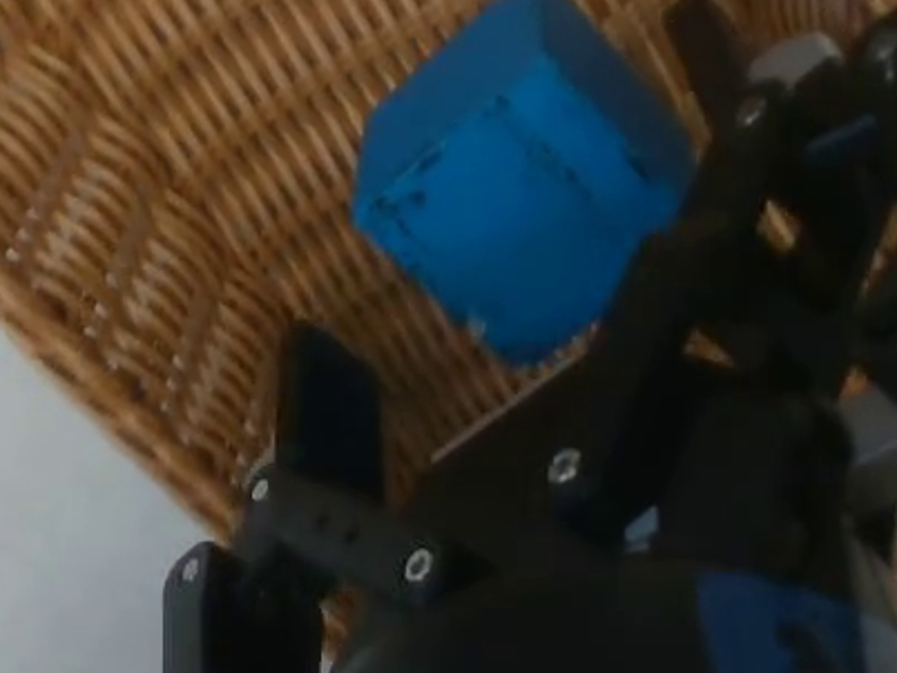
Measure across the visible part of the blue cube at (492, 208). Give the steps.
Real size ≈ 6.0 cm
Opposite edges: (414, 280), (637, 75)
Size in pixels = √((637 − 414)² + (280 − 75)²) = 303 px
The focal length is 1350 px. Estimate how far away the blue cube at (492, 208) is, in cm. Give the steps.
Depth = focal length × real size / size in pixels = 1350 × 6.0 / 303 = 26.7 cm
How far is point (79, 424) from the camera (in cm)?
38.8
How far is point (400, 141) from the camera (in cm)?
26.5
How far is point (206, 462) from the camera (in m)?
0.310
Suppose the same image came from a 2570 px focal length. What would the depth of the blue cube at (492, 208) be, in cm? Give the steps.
Depth = focal length × real size / size in pixels = 2570 × 6.0 / 303 = 50.9 cm
